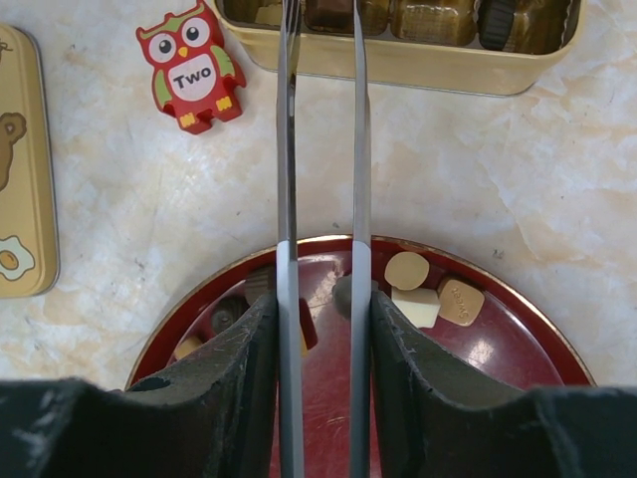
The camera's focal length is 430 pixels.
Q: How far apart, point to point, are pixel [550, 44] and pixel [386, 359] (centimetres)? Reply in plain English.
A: Around 19.9 cm.
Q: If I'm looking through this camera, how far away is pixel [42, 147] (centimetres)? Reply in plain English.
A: I'd estimate 29.7 cm.
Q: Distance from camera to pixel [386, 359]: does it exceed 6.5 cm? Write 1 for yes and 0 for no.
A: 1
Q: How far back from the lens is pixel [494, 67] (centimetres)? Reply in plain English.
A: I'd estimate 21.2 cm.
